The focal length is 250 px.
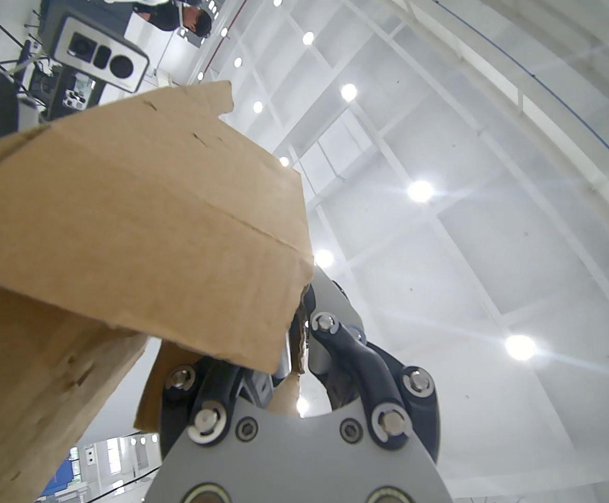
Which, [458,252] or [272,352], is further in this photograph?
[458,252]

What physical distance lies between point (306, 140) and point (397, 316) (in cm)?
427.5

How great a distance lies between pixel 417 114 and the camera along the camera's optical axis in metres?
4.09

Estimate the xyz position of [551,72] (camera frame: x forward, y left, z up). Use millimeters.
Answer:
(2781, -3007, 2186)

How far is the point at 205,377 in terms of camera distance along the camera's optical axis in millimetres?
70

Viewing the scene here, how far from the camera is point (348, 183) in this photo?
485.7cm

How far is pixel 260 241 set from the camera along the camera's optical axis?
0.08 m

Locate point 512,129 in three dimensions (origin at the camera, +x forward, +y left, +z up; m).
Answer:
(3.380, -2.917, 1.705)

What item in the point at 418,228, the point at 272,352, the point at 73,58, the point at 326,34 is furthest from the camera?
the point at 326,34

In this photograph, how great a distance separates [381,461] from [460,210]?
435.9cm

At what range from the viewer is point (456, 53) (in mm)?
3712

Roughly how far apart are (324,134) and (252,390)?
19.051ft

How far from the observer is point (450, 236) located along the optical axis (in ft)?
12.25

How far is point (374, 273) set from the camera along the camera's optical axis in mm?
4333

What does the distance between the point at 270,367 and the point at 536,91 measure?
4.45 metres

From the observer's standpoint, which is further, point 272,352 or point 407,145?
point 407,145

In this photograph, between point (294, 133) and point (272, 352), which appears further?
point (294, 133)

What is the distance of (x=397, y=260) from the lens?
4.12 m

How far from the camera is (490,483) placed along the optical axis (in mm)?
3060

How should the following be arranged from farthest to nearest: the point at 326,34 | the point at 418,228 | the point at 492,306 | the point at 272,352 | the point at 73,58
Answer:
the point at 326,34
the point at 418,228
the point at 492,306
the point at 73,58
the point at 272,352

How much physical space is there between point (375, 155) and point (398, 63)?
5.361 feet

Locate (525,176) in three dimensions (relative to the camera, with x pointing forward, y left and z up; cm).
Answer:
(326.9, -298.8, 101.3)

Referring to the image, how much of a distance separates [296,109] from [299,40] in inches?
64.31
